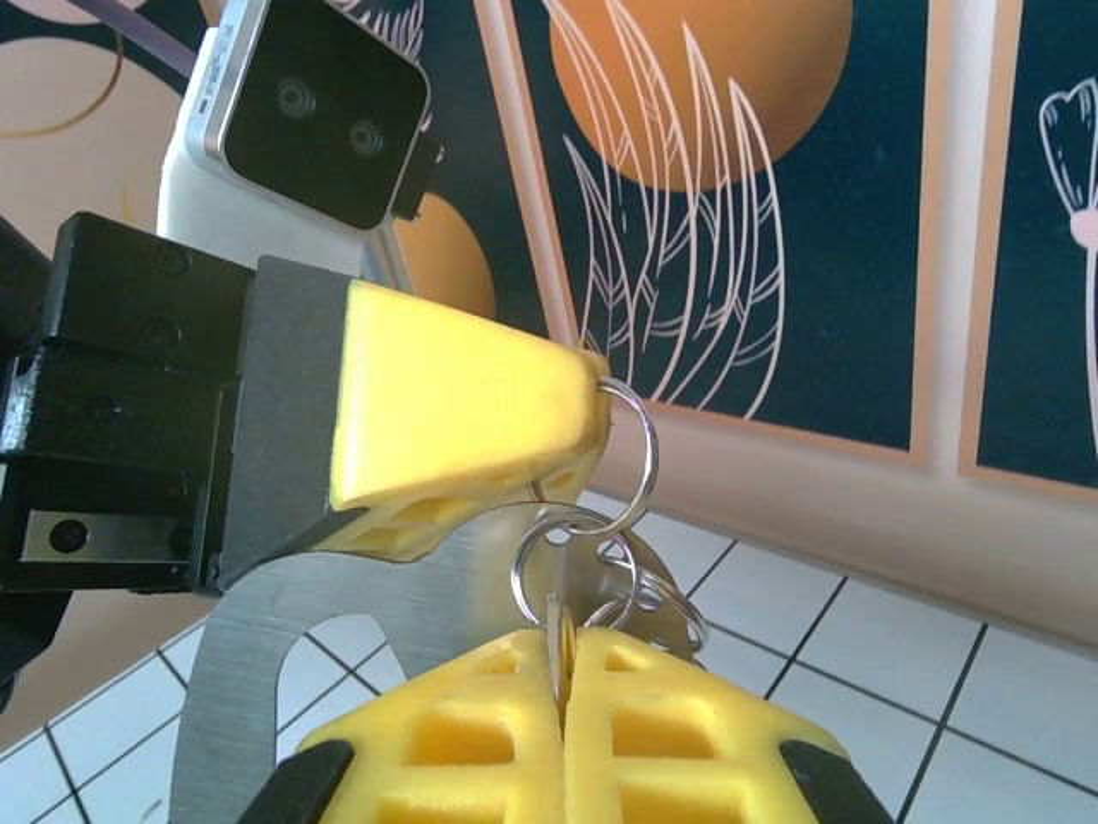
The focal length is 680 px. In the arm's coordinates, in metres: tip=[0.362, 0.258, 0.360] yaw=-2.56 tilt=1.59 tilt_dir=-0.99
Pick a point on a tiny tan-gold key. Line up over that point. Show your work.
Tiny tan-gold key: at (558, 632)
Going straight down, the gripper lands: below the image
Gap right in the image ≈ 0.001 m
Gap up in the image ≈ -0.003 m
Image right, in the arm's axes = (cos(yaw), sin(yaw)) = (cos(-2.56), sin(-2.56)) = (-0.836, -0.549)
Image up, in the arm's axes = (-sin(yaw), cos(yaw)) = (0.549, -0.836)
Move = gap right · image right + gap up · image up = 0.001 · (-0.836, -0.549) + (-0.003) · (0.549, -0.836) = (-0.002, 0.002) m
Goal = tip + move = (0.362, 0.258) + (-0.002, 0.002) = (0.360, 0.260) m
Length of the move = √((-0.002)² + 0.002²) = 0.003 m
Lined up to begin with (within 0.02 m)? 0.003 < 0.02, so yes
